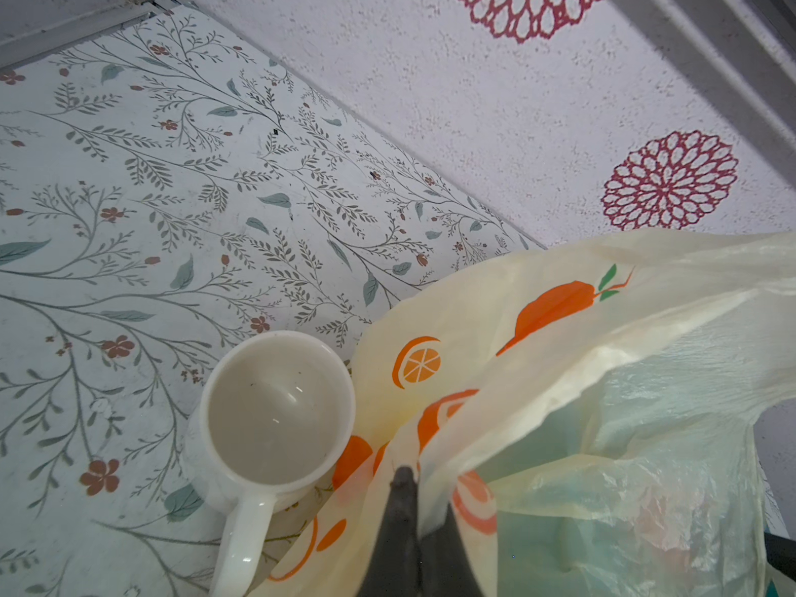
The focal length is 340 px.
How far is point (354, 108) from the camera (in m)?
0.518
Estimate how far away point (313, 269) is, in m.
0.335
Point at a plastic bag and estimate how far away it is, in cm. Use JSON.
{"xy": [612, 352], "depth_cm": 8.3}
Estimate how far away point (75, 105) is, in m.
0.298
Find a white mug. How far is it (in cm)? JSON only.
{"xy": [271, 420], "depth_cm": 25.1}
